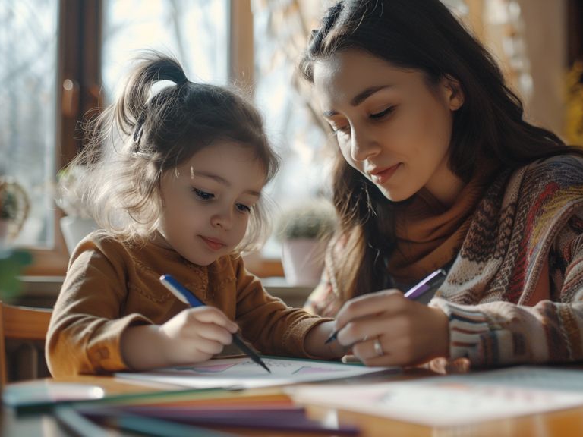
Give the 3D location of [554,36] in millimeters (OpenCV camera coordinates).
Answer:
(1371, -951, 3761)

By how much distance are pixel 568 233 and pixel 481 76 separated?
1.36ft

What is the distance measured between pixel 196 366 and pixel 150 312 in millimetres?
198

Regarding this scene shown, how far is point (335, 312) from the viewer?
4.68 ft

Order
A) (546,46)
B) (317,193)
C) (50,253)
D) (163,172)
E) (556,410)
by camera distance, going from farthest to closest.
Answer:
1. (546,46)
2. (317,193)
3. (50,253)
4. (163,172)
5. (556,410)

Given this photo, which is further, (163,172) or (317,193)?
(317,193)

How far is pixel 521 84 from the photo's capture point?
357 cm

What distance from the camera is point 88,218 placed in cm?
197

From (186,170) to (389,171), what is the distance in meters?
0.36

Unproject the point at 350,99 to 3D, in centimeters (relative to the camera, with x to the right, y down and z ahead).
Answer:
(10, -20, 120)

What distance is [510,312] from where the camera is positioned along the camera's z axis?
0.78 metres

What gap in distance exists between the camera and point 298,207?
2.36 metres

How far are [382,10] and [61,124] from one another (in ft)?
4.41

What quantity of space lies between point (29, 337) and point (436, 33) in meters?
0.84

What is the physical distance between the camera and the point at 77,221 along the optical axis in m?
1.97

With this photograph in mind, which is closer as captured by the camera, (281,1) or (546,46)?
(281,1)

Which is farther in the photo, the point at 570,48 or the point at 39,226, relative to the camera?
the point at 570,48

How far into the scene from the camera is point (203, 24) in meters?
2.78

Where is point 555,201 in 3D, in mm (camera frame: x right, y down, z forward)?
(396, -26, 1083)

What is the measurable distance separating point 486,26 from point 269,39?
51.1 inches

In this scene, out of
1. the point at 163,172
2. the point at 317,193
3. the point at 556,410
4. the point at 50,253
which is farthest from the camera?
the point at 317,193

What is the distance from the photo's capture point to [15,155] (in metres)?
2.25

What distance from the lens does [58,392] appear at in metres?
0.63
